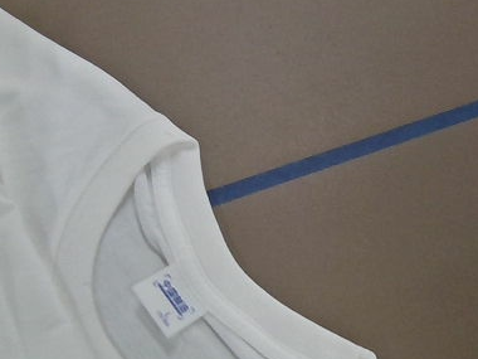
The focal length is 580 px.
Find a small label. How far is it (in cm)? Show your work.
Location: (165, 295)
Edge pixels: (152, 275), (186, 326)
Apparent size = sqrt((186 - 152)^2 + (326 - 275)^2) = 61 px
Actual size ≈ 3.0 cm
Distance = focal length * actual size / apparent size = 580 * 3.0 / 61 = 28.5 cm
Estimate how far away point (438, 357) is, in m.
0.284
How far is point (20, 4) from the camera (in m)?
0.360
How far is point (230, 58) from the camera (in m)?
0.350
